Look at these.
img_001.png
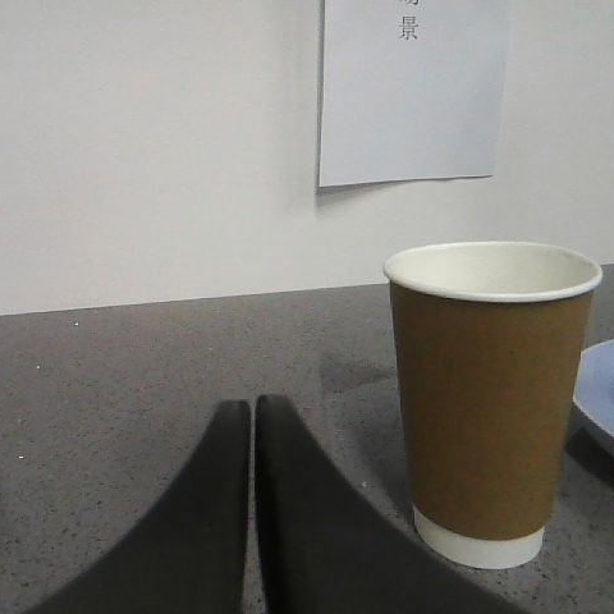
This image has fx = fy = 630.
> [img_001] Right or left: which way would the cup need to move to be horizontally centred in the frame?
left
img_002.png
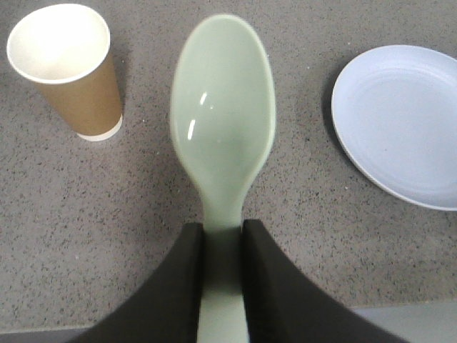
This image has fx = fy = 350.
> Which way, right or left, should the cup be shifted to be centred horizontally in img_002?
right
